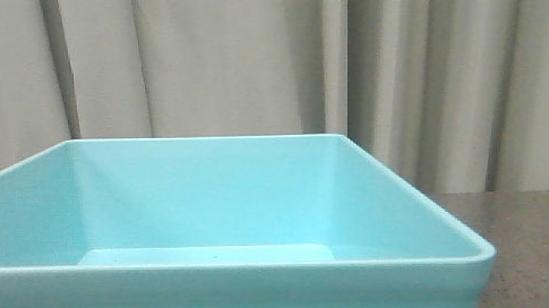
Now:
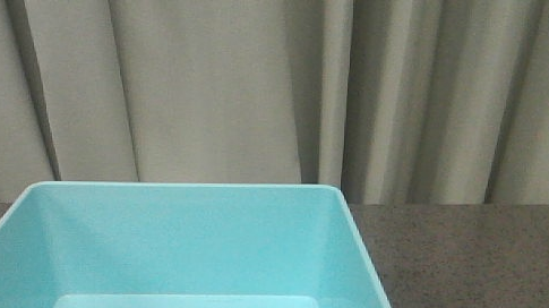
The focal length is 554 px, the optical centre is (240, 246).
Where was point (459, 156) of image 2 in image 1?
[457, 147]
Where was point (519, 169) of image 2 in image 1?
[516, 160]
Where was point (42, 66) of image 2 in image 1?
[75, 69]
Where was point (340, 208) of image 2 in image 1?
[344, 144]
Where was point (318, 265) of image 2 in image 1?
[328, 211]
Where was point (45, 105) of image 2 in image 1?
[77, 108]
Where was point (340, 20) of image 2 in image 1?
[337, 23]
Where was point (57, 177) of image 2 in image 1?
hidden
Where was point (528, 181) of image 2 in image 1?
[526, 171]
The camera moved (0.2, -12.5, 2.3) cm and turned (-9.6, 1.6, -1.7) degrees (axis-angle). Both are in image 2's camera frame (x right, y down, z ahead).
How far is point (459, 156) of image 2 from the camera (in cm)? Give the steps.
Match in image 1: (457, 147)
Lens distortion: small
With the camera's turn undone = (457, 147) rotated by (9.6, -1.6, 1.7) degrees = (453, 56)
Shift in y = 56 - 156 = -100 px
Pixels from centre = 56 - 246 = -190 px
Depth = (focal length * move down - pixels from centre * move ahead) / shift = (554 * (-12.5) - (-190) * 2.3) / (-100) = (-6925 - (-437)) / (-100) = -6488 / (-100) = 64.9 cm
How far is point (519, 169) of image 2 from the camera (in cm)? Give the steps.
Match in image 1: (516, 160)
Lens distortion: small
With the camera's turn undone = (516, 160) rotated by (9.6, -1.6, 1.7) degrees = (511, 72)
Shift in y = 72 - 169 = -97 px
Pixels from centre = 72 - 246 = -174 px
Depth = (focal length * move down - pixels from centre * move ahead) / shift = (554 * (-12.5) - (-174) * 2.3) / (-97) = (-6925 - (-400.2)) / (-97) = -6524.8 / (-97) = 67.3 cm
